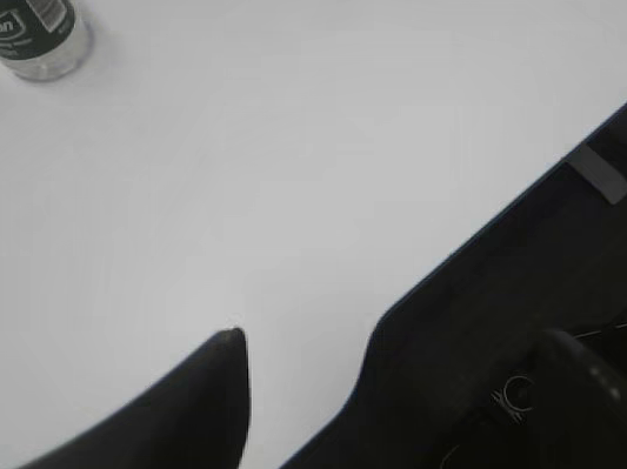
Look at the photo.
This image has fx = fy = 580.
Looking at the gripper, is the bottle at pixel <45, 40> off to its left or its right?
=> Left
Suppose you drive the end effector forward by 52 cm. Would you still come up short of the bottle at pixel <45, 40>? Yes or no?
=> No
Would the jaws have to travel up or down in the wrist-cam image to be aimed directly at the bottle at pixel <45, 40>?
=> Up
